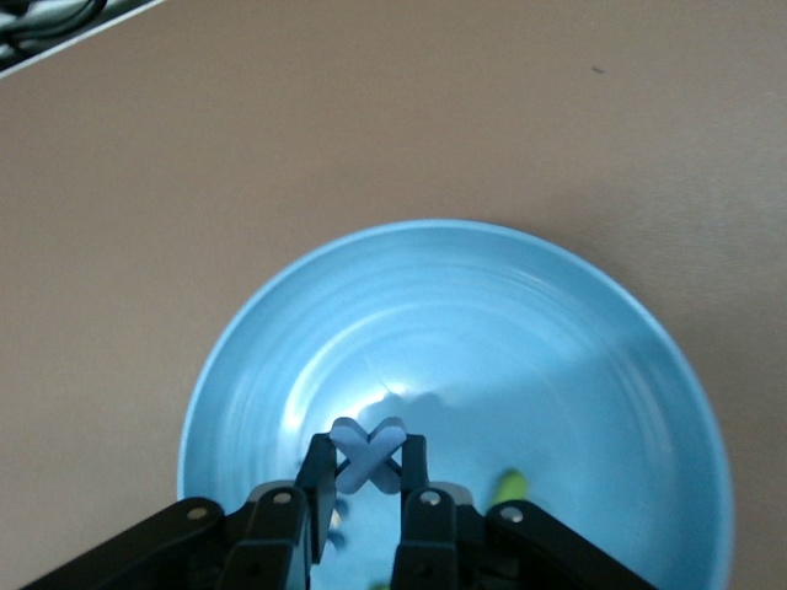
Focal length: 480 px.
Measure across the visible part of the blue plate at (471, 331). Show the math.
Actual size ≈ 18.4 cm
Edge pixels: (218, 342), (719, 433)
Size in pixels = √((719 - 218)² + (433 - 342)²) = 509 px
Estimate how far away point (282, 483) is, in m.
0.130
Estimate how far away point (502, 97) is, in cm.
20.5
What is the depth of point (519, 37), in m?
0.206
